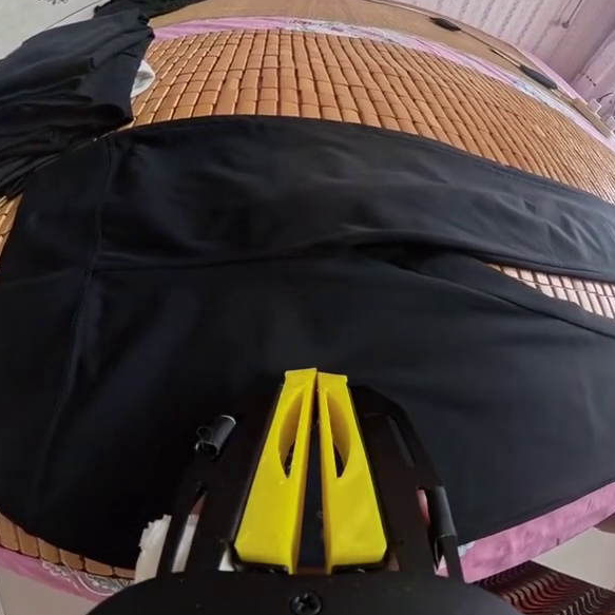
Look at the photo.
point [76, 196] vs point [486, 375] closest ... Point [486, 375].
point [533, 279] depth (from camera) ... 25.4 centimetres.
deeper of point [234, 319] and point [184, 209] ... Point [184, 209].
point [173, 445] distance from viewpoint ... 15.1 centimetres.
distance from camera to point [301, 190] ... 24.0 centimetres.
